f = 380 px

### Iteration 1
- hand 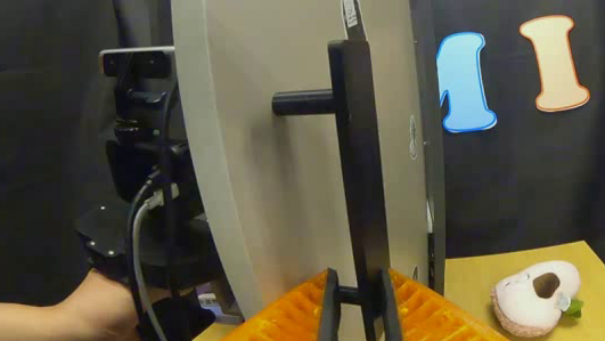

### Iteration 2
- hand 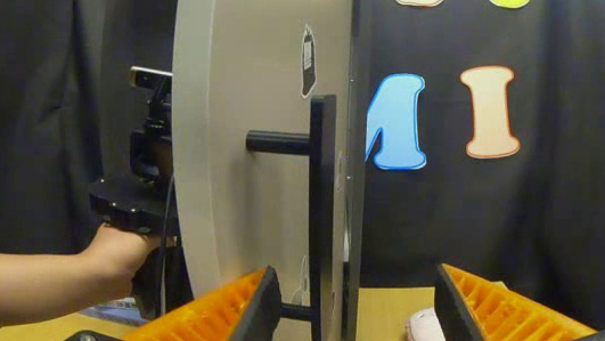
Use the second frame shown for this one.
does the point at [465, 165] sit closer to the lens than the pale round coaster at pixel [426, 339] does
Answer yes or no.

no

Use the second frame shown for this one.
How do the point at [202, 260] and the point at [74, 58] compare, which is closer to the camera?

the point at [202, 260]

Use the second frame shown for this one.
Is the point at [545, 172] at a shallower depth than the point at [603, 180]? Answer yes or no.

no

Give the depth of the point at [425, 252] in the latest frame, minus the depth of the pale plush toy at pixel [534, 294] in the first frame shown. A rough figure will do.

54 cm

